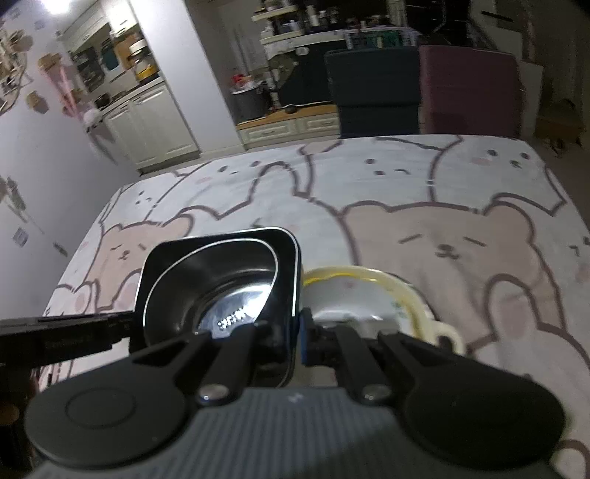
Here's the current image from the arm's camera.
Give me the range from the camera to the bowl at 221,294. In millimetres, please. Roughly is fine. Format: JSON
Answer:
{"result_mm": 189}
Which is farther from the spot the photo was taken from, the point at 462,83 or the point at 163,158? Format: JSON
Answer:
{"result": "point at 163,158"}
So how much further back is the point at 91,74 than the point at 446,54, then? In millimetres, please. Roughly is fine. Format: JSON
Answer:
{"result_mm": 819}
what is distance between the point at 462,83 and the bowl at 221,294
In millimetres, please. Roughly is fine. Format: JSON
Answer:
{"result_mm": 1974}
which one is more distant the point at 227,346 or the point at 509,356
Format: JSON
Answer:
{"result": "point at 509,356"}
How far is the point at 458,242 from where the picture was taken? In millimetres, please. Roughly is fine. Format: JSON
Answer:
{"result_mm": 347}
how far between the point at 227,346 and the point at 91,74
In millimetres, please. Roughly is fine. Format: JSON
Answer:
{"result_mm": 3693}
